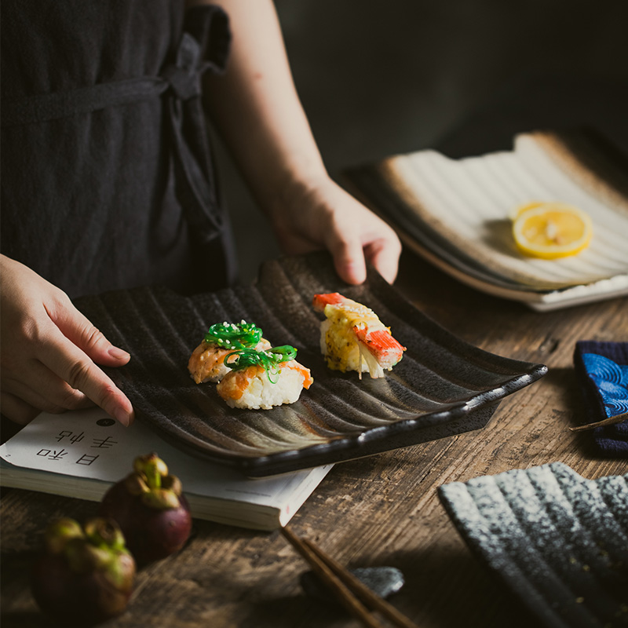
- Which is larger when measured along its greatest length, the lemon slice seen at (551, 230) or the dark brown textured plate seen at (331, 401)?
- the dark brown textured plate
- Depth-wise, the dark stone seen at (364, 575) or the sushi piece seen at (355, 337): which comes first?
- It looks like the dark stone is nearer.
- what length is the dark stone seen at (364, 575)
No need to be exact.
- About 5 centimetres.
